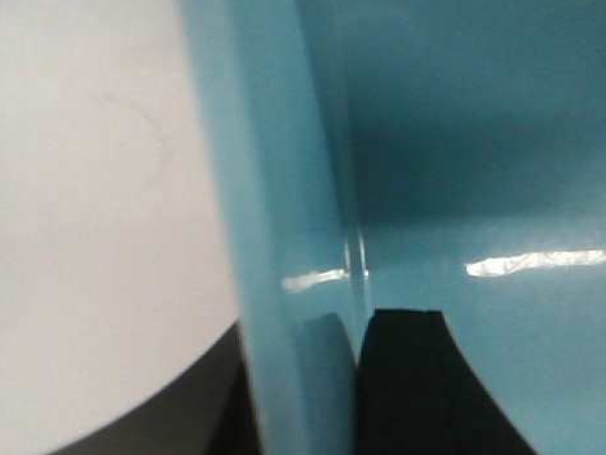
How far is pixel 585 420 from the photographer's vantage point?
17.1cm

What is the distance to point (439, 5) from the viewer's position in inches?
6.10

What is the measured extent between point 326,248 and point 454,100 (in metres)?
0.053

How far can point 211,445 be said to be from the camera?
68 millimetres

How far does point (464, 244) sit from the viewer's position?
169 millimetres

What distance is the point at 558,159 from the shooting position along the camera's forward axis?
0.160m

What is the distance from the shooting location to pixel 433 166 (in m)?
0.166

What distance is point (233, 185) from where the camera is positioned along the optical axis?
175mm

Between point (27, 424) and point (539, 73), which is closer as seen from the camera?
point (539, 73)

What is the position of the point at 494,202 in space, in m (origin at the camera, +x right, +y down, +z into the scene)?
(0.050, -0.007, 0.166)

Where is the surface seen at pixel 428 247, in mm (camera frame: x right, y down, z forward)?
(34, 5, 171)

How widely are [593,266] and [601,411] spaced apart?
4.0cm

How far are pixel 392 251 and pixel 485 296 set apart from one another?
0.028 meters

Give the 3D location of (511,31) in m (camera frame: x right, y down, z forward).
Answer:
(0.051, -0.048, 0.154)

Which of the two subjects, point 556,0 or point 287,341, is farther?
point 556,0

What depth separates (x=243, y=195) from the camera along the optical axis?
0.170 meters

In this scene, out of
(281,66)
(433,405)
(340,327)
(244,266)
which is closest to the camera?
(433,405)

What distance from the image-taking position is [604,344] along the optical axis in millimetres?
167

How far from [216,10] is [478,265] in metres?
0.096

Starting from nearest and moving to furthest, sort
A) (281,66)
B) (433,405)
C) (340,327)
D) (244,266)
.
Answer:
1. (433,405)
2. (340,327)
3. (281,66)
4. (244,266)

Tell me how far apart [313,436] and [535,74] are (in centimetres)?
12.0

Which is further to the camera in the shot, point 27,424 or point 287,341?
point 27,424

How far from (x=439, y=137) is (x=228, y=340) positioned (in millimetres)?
91
